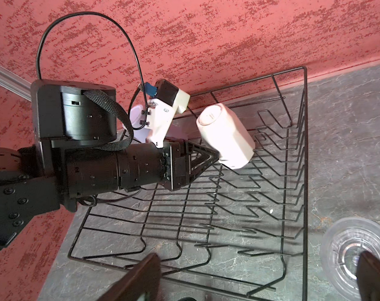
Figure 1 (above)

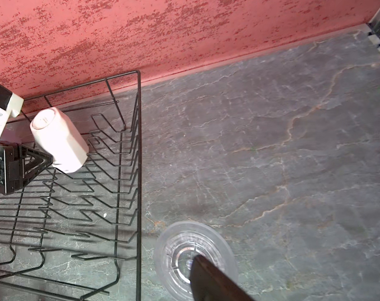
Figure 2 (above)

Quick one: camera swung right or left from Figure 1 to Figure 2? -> right
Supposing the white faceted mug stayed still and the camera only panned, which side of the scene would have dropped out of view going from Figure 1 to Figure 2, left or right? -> left
